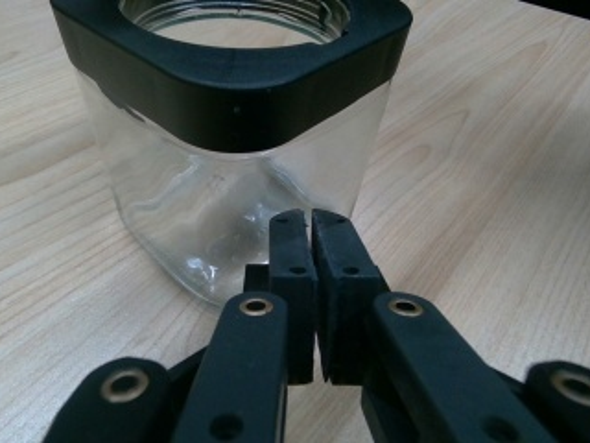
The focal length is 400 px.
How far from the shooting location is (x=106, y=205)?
0.741 feet

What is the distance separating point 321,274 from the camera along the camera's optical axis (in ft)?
0.299

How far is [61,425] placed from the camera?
0.048 m

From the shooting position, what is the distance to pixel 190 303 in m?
0.193

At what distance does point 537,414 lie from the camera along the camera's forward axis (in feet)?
0.189

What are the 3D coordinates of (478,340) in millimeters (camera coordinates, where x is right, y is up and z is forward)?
(89, -58, 201)

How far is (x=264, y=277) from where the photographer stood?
95mm

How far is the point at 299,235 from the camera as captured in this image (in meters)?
0.106

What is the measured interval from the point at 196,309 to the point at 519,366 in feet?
0.511

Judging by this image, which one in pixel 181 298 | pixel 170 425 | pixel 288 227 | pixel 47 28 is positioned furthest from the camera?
pixel 47 28

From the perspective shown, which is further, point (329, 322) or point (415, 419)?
point (329, 322)

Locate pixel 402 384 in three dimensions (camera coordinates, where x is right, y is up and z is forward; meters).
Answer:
(0.016, -0.025, 0.061)

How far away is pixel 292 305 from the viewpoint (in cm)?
8.2

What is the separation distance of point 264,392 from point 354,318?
33 millimetres

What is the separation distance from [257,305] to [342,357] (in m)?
0.023

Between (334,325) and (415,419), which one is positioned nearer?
(415,419)

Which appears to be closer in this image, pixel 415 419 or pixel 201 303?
pixel 415 419

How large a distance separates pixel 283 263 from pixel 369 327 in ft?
0.076

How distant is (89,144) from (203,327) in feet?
0.542

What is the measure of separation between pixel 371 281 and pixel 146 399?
0.046m

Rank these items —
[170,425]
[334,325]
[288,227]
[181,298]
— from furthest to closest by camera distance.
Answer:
[181,298] → [288,227] → [334,325] → [170,425]

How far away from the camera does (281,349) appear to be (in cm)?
6.2

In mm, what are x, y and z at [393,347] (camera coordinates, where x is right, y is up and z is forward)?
(16, -20, 65)
